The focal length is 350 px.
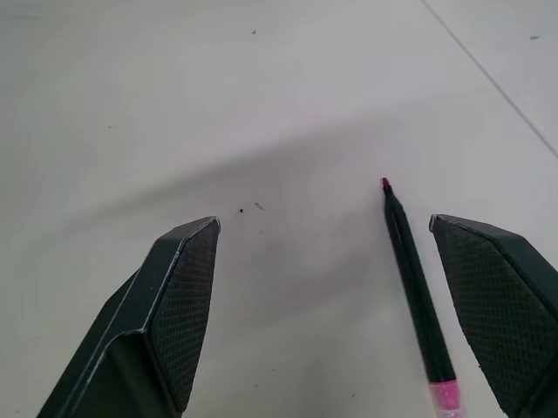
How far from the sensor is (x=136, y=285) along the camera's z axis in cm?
6.3

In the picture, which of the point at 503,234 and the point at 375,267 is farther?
the point at 375,267

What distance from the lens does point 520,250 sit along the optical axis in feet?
0.23

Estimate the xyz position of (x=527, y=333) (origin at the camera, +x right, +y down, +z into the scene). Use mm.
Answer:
(46, 23, 62)

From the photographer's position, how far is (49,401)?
50 mm

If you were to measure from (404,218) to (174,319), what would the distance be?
0.397 ft

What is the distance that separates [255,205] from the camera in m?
0.17

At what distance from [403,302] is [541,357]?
88 mm

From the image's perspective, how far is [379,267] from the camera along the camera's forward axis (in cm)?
15.1

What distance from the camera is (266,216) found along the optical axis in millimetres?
164

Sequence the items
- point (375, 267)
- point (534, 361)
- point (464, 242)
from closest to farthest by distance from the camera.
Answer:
point (534, 361) < point (464, 242) < point (375, 267)

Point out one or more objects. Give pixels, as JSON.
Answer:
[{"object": "marker", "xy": [416, 286]}]

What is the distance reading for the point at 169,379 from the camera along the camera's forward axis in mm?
64

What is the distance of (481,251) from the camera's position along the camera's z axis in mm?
75

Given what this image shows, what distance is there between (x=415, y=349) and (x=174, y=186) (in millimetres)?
135

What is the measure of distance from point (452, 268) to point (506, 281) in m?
0.02

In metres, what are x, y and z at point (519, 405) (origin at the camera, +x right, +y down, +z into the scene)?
(0.047, 0.038, 0.065)

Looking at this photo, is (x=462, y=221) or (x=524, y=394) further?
(x=462, y=221)
